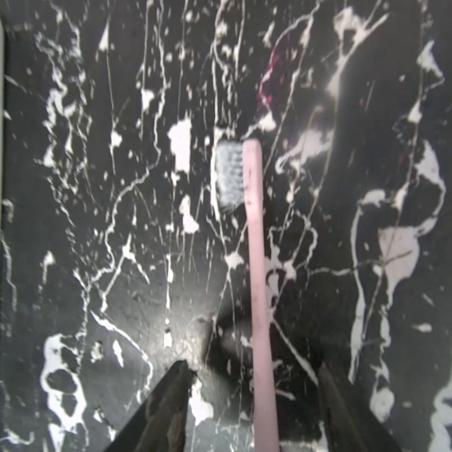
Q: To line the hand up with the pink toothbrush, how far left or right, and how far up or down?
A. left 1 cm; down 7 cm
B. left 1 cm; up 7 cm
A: B
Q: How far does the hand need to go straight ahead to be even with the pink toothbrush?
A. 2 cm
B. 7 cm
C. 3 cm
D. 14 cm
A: C
